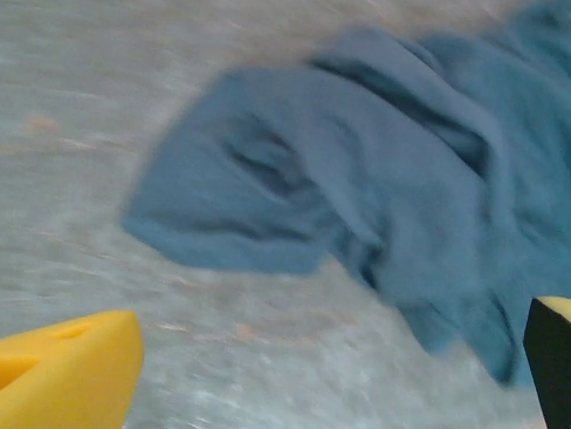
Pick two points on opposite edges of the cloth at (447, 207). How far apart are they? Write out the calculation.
Actual size: about 22.2 cm
Edge pixels: (403, 40), (492, 375)
Size in the image = sqrt((492 - 403)^2 + (375 - 40)^2) = 347 px
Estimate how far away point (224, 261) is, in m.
0.284
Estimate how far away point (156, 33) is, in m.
0.304
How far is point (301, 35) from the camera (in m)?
0.317
